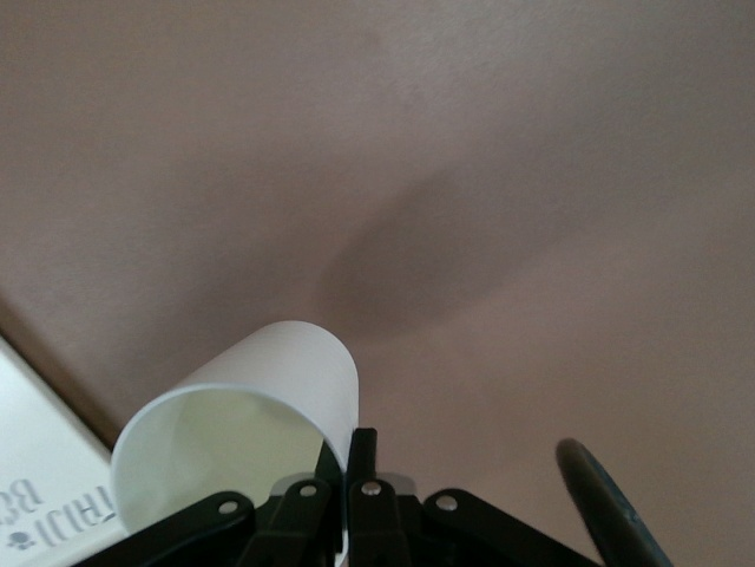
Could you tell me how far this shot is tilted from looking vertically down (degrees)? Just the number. 18
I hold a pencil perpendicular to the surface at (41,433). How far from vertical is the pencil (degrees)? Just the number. 1
